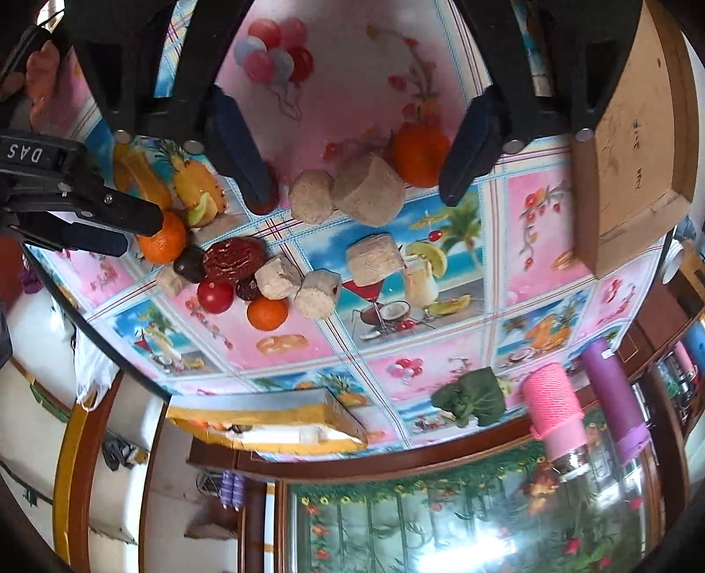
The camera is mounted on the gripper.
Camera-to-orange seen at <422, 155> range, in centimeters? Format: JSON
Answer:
{"estimate_cm": 11.9}
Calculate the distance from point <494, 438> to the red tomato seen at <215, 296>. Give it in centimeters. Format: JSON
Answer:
{"estimate_cm": 122.0}
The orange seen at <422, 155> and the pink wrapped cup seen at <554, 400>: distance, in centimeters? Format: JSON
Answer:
{"estimate_cm": 38.1}
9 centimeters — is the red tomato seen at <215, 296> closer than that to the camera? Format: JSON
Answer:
{"estimate": false}
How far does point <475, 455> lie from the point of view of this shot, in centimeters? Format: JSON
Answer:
{"estimate_cm": 88.1}
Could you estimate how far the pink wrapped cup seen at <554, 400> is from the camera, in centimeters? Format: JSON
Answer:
{"estimate_cm": 27.8}
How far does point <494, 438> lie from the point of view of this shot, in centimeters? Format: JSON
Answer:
{"estimate_cm": 90.0}
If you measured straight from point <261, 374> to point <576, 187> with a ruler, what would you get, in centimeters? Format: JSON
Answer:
{"estimate_cm": 35.9}
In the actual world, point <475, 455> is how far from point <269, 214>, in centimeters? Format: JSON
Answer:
{"estimate_cm": 121.8}
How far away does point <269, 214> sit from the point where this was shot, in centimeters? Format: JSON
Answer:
{"estimate_cm": 16.2}
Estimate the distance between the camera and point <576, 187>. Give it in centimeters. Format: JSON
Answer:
{"estimate_cm": 14.5}
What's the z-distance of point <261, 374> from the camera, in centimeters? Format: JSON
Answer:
{"estimate_cm": 28.6}
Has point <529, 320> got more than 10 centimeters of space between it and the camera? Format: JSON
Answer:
{"estimate": true}
